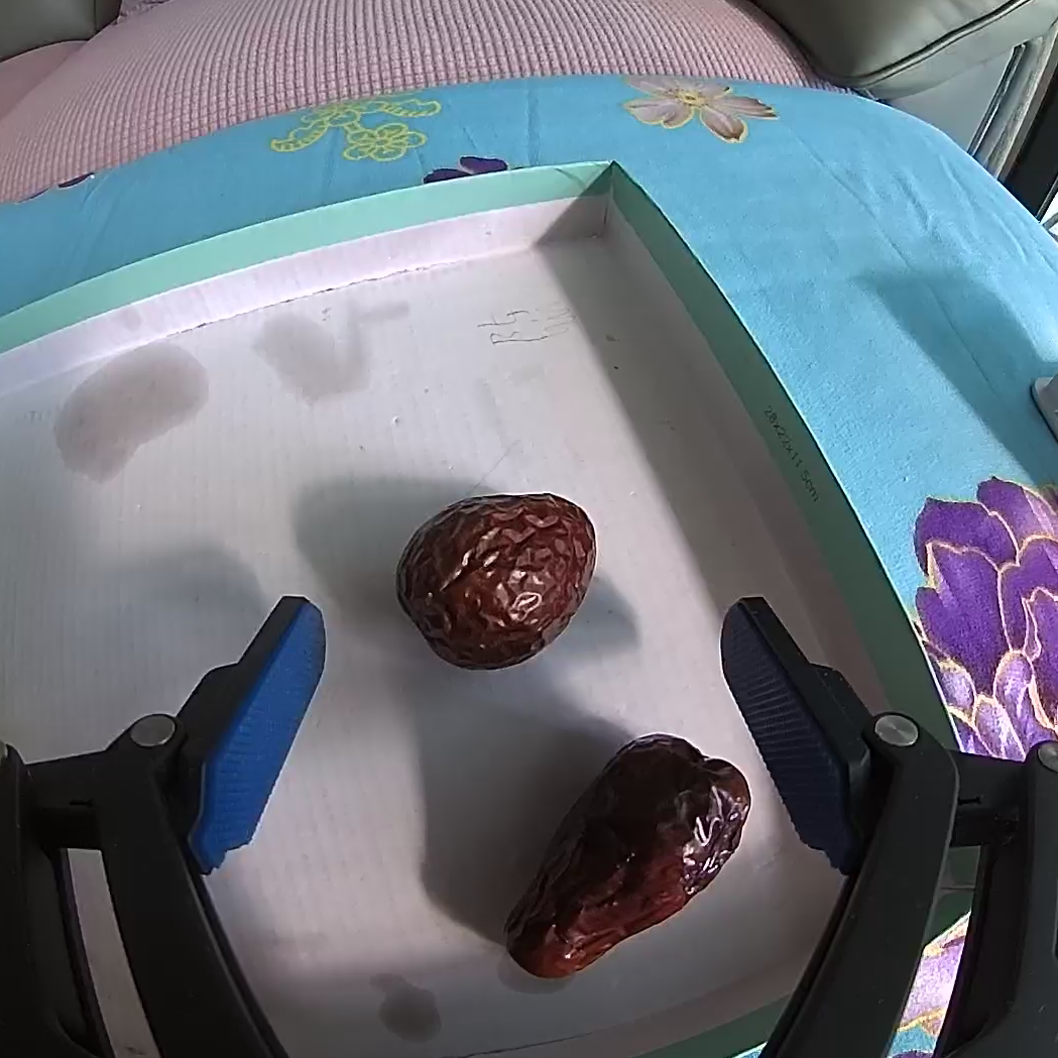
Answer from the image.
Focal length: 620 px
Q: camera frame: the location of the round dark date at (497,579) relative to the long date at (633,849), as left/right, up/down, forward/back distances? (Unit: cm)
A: 2 cm left; 4 cm up; 3 cm forward.
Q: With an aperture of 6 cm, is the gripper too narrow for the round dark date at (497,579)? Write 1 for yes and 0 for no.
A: 0
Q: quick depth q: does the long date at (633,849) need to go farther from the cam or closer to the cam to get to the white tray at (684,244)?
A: Farther.
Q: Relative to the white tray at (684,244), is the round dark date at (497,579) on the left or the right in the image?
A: Left.
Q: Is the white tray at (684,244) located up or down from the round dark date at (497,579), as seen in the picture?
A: Up.
